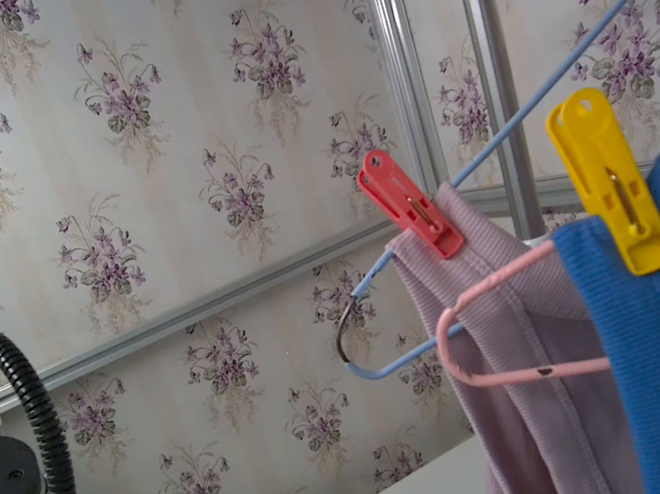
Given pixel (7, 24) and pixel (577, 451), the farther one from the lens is pixel (7, 24).
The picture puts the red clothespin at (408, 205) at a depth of 229mm.
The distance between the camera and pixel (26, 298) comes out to 655mm.
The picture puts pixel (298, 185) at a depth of 828mm.
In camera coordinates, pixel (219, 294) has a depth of 742mm.
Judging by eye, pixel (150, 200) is 729mm from the camera.
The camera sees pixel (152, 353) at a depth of 732mm.
